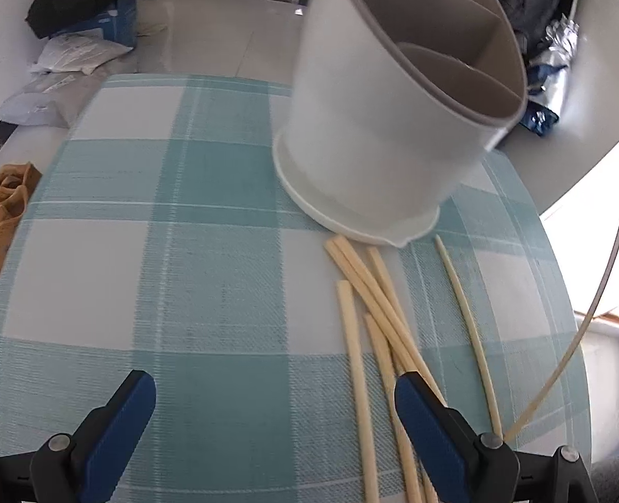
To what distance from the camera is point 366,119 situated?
0.390ft

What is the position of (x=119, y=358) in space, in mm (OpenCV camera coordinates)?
(-82, 45, 114)

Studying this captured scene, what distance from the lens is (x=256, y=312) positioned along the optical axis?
146 millimetres

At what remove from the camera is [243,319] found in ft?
0.47

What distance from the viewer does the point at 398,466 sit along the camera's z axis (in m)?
0.12

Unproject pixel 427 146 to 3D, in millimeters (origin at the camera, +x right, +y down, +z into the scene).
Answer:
(48, -43, 119)

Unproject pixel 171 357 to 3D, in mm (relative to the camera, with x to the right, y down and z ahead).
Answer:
(-59, 45, 122)

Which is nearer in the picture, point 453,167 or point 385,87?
point 385,87

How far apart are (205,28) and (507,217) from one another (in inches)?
62.64

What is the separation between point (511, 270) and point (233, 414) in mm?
229

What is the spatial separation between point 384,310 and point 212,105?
19.2 cm

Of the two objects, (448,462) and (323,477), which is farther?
(323,477)

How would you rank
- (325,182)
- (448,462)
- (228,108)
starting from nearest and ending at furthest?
(448,462), (325,182), (228,108)

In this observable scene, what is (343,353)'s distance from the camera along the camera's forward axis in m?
0.15

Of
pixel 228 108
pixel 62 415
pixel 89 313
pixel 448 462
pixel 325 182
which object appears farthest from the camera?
pixel 228 108

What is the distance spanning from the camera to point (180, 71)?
948 mm

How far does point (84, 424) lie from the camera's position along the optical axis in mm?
60

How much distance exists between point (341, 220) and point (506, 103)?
107mm

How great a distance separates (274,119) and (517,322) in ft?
0.77

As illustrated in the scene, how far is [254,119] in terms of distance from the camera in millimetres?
223

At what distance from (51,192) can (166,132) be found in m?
0.09

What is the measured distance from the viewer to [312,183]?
0.17 meters

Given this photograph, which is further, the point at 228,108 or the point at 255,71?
the point at 255,71
